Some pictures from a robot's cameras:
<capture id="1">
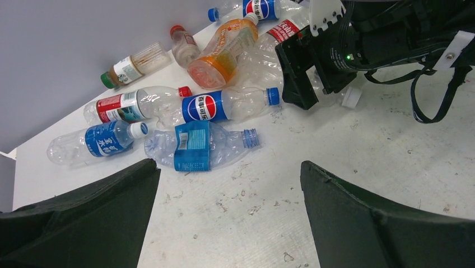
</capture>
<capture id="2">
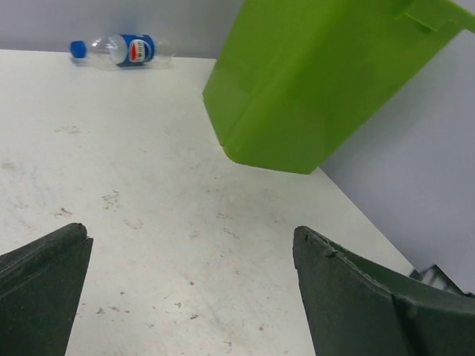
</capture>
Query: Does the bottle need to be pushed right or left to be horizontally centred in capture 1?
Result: right
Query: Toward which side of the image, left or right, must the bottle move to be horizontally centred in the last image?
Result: right
